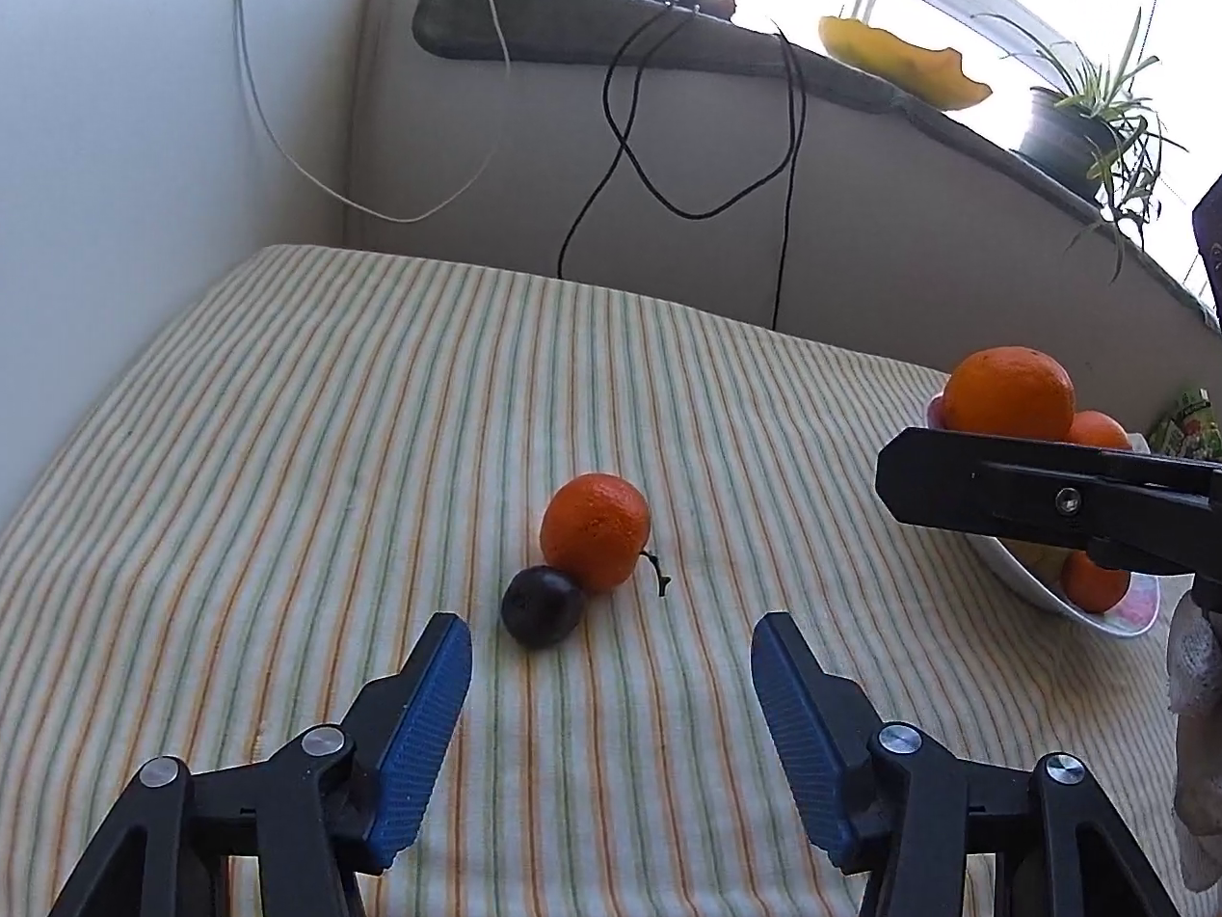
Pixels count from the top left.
What's the camera's distance to the dark plum? Tell me briefly. Around 161mm.
What's the camera's distance to the striped tablecloth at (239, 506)? Tell me briefly. Around 171mm.
What's the camera's distance to the sill? Tell me briefly. Around 365mm.
What's the camera's distance to the yellow dish? Tell me briefly. Around 393mm.
What's the camera's distance to the tangerine? Tell me briefly. Around 171mm.
Any idea how wide the dark plum is? Tell me briefly. 24mm
